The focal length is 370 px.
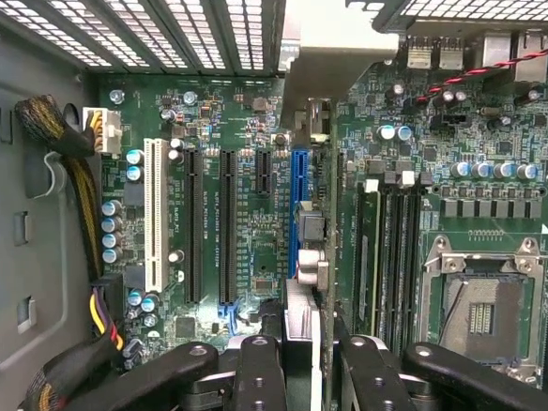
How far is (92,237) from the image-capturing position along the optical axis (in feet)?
0.69

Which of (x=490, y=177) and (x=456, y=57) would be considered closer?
(x=456, y=57)

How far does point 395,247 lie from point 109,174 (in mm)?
174

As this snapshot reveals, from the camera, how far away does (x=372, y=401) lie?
0.260 feet

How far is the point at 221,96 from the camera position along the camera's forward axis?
0.703 feet

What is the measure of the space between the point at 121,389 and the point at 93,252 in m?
0.14

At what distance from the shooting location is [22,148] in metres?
0.16

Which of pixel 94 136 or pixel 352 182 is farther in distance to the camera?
pixel 352 182

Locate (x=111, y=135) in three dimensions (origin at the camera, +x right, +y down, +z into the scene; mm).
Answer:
(-86, -37, 195)

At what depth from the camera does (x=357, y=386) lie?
0.281 ft

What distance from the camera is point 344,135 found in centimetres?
21.7

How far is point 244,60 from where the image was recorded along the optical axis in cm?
18.6

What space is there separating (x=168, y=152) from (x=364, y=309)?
0.488ft

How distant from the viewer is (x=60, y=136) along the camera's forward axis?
0.494ft

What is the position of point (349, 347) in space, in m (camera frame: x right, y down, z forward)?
(0.022, 0.042, 0.108)

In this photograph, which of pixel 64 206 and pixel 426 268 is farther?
pixel 426 268

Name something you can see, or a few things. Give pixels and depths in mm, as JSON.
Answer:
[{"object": "gpu", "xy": [303, 327], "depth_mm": 123}, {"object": "empty processor socket", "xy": [481, 304], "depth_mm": 225}]

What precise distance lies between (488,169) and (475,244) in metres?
0.05
